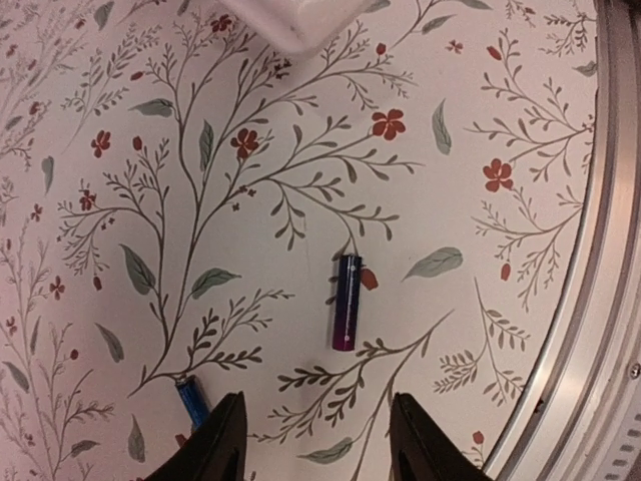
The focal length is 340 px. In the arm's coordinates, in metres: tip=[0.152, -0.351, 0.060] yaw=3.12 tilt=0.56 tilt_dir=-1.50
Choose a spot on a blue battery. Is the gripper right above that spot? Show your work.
Blue battery: at (187, 386)
Spot straight below the gripper: (326, 363)
Gap right in the image ≈ -0.068 m
Gap up in the image ≈ -0.014 m
Image right, in the arm's axes = (cos(yaw), sin(yaw)) = (cos(3.12), sin(3.12)) = (-1.000, 0.022)
Image up, in the arm's axes = (-sin(yaw), cos(yaw)) = (-0.022, -1.000)
Move = gap right * image right + gap up * image up = -0.068 * (-1.000, 0.022) + (-0.014) * (-0.022, -1.000) = (0.068, 0.013) m
Target = tip + move = (0.152, -0.351) + (0.068, 0.013) = (0.220, -0.338) m
Length of the move = sqrt(0.068^2 + 0.013^2) = 0.069 m
Lined up (within 0.02 m)? 0.069 >= 0.02, so no
